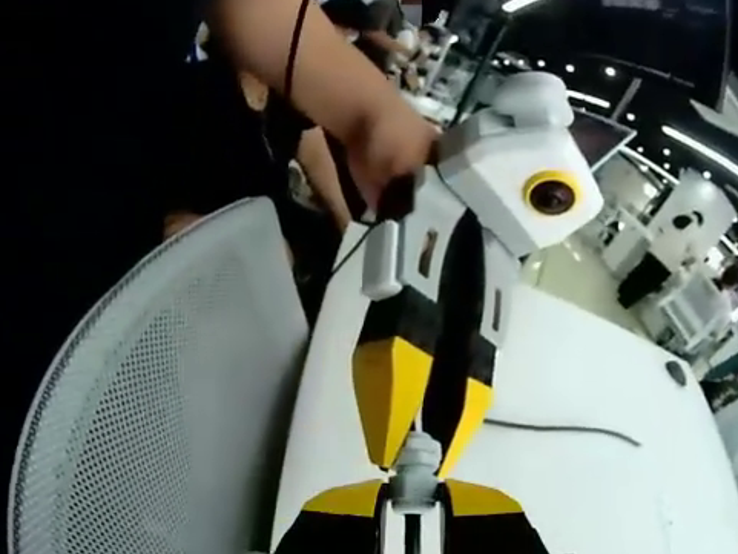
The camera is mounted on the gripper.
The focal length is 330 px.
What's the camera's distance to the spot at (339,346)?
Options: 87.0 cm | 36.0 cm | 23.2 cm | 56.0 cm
36.0 cm
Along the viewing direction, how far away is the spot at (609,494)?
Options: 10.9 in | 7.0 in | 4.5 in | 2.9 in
10.9 in
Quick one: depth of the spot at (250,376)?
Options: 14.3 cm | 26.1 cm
26.1 cm
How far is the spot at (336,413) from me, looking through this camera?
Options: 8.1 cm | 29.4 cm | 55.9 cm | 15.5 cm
29.4 cm
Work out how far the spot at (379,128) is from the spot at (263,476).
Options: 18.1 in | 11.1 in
11.1 in
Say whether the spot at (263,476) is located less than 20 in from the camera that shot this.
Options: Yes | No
Yes
